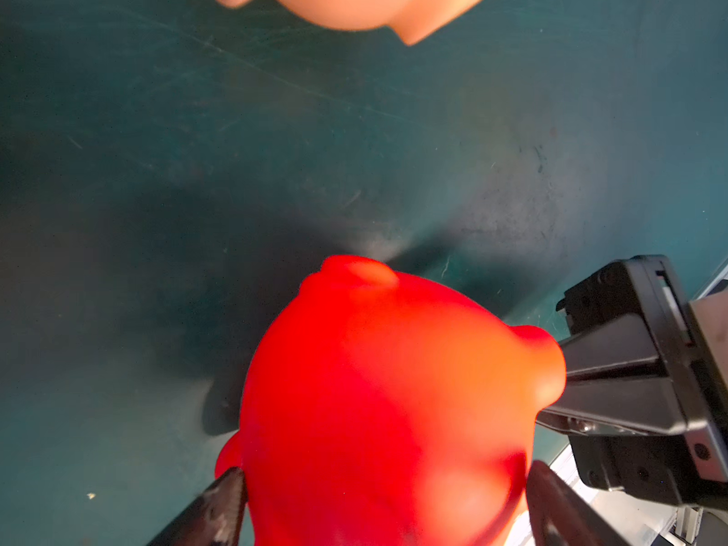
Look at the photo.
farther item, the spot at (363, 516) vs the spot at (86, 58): The spot at (86, 58)
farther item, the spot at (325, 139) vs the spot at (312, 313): The spot at (325, 139)
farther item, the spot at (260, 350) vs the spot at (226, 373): The spot at (226, 373)
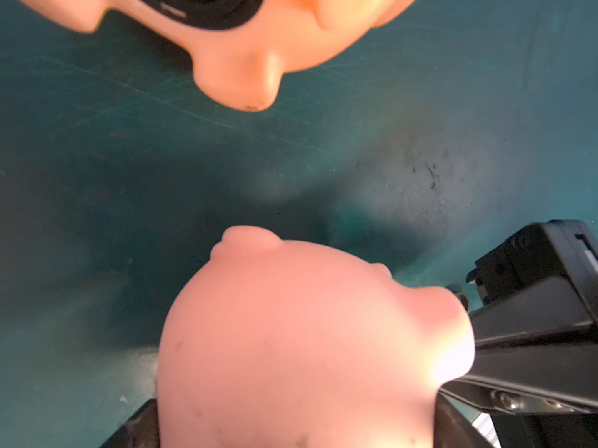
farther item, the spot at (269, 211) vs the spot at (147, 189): The spot at (269, 211)
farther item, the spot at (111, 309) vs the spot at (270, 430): The spot at (111, 309)
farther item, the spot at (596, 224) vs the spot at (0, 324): The spot at (596, 224)
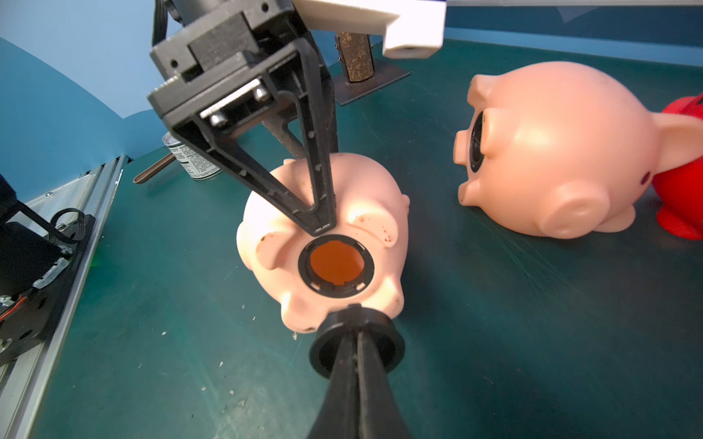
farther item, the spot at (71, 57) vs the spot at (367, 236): The spot at (71, 57)
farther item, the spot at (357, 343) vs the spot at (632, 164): The spot at (632, 164)
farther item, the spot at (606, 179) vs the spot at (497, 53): The spot at (497, 53)
